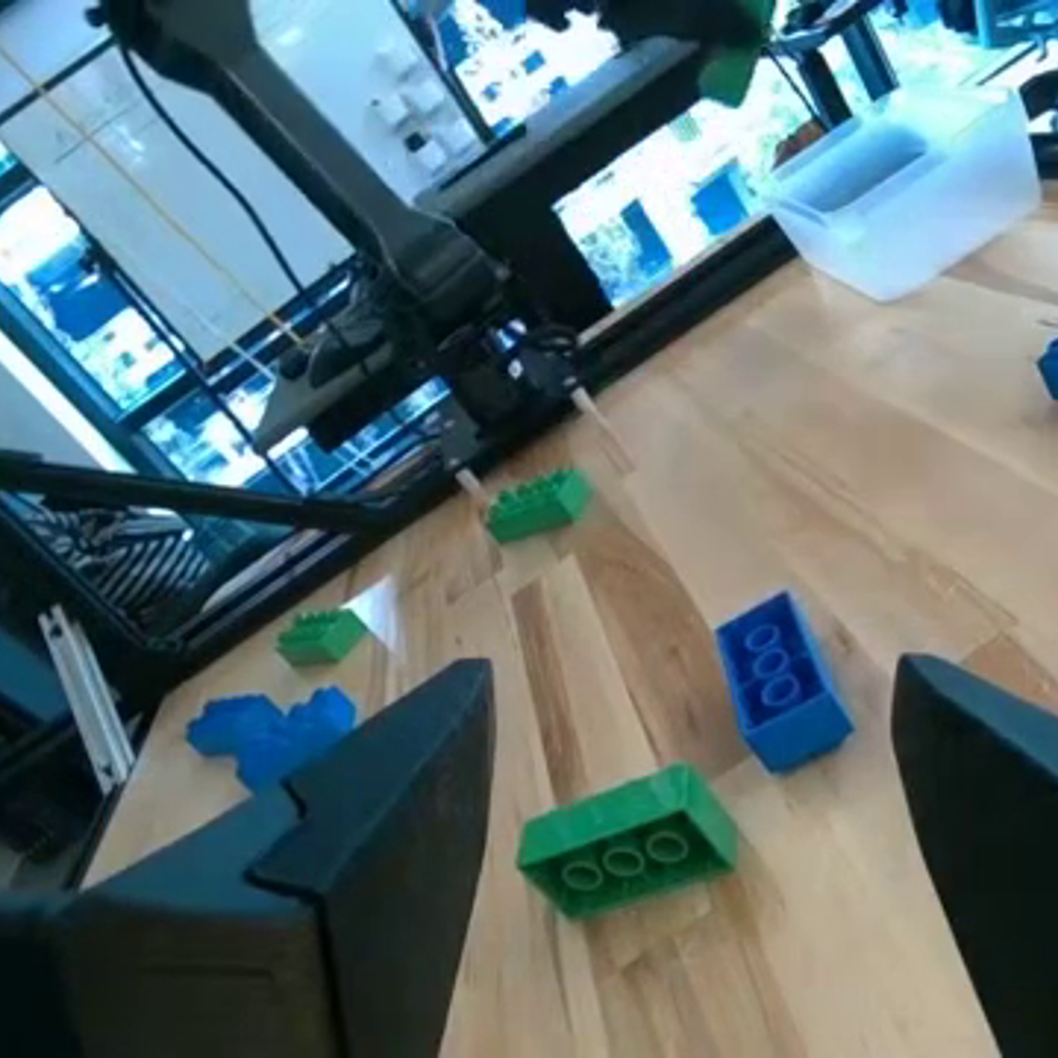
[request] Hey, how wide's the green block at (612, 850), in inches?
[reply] roughly 1.5 inches
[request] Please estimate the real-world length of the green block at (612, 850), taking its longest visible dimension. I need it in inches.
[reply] roughly 2.6 inches
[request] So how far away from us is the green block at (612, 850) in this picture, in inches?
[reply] roughly 11.9 inches
